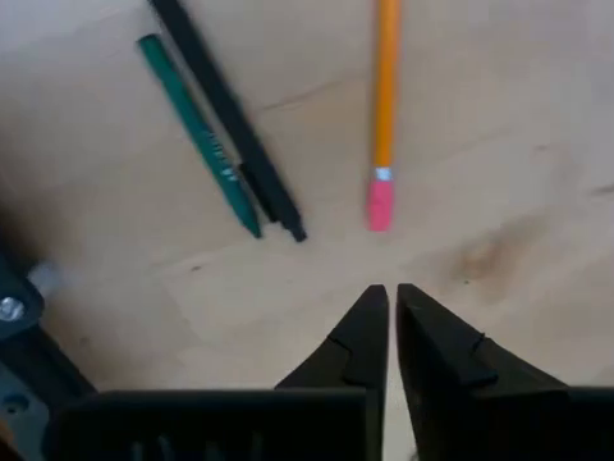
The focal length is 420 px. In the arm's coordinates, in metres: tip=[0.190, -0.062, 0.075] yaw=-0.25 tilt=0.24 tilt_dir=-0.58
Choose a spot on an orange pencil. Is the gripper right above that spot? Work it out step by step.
Orange pencil: at (380, 194)
Going straight down, the gripper lands at: (328, 199)
Gap right in the image ~ 0.022 m
Gap up in the image ~ 0.003 m
Image right, in the arm's axes = (cos(yaw), sin(yaw)) = (cos(-0.25), sin(-0.25)) = (0.969, -0.247)
Image up, in the arm's axes = (-sin(yaw), cos(yaw)) = (0.247, 0.969)
Move = gap right * image right + gap up * image up = 0.022 * (0.969, -0.247) + 0.003 * (0.247, 0.969) = (0.022, -0.003) m
Target = tip + move = (0.190, -0.062) + (0.022, -0.003) = (0.212, -0.065) m
Length of the move = sqrt(0.022**2 + (-0.003)**2) = 0.022 m
Lined up (within 0.02 m)? 0.022 >= 0.02, so no
